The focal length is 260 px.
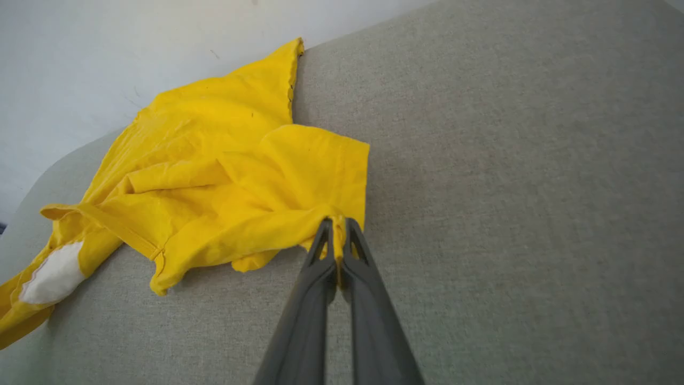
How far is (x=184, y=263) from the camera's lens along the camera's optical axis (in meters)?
0.191

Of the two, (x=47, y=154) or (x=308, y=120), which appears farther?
(x=47, y=154)

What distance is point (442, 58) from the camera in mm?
244

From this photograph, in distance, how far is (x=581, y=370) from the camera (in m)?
0.116

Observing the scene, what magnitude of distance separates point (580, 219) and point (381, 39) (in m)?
0.263

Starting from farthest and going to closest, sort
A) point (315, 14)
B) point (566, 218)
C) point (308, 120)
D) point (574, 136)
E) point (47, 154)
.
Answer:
point (47, 154) → point (315, 14) → point (308, 120) → point (574, 136) → point (566, 218)

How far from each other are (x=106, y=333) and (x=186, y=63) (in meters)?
0.482

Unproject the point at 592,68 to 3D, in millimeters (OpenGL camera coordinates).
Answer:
(189, 91, -188)

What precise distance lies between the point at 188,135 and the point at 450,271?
27.1cm

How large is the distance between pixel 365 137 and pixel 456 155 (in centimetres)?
7.3

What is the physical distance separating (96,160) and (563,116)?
622 mm

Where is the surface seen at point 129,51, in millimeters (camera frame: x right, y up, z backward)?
(-399, 267, -488)

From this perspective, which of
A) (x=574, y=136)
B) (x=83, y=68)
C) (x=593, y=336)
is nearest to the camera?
(x=593, y=336)

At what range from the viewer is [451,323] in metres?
0.142

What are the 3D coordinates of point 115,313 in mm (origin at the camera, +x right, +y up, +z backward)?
(-200, -109, -230)

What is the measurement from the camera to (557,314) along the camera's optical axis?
0.128 m

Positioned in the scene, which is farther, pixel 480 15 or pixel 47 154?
pixel 47 154

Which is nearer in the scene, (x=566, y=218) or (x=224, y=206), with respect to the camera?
(x=566, y=218)

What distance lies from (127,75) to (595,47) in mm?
736

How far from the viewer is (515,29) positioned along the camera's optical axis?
23.5 cm

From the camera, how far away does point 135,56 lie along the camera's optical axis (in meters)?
0.500

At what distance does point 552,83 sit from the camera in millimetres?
192

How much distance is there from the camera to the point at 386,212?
18.3 cm
